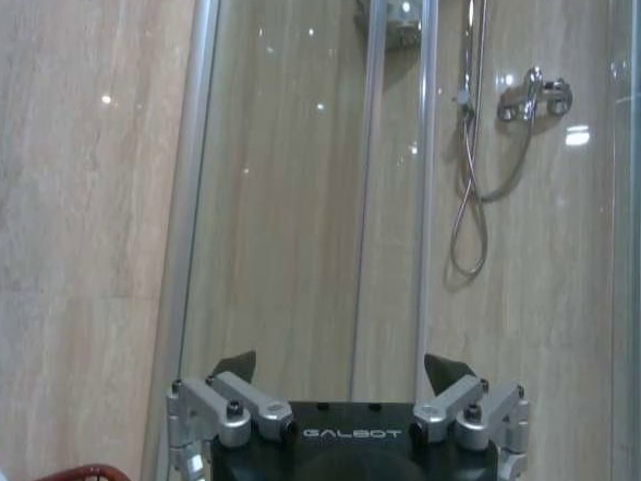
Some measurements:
What's the distance to the spot at (257, 46) from the camera position? Use centimetres.

81.3 centimeters or so.

Give the depth of the spot at (552, 212) relative to the camera. Use centimetres.

I'd say 105.4 centimeters.

I want to know how far the spot at (605, 94) is from the camera. Use centimetres.

103.5 centimeters or so.

Find the distance between the spot at (579, 137) and the camera. Use centimetres.

Looks like 105.1 centimeters.

Give me the range from the camera to the spot at (613, 152). Use centimetres.

Estimated at 100.8 centimeters.

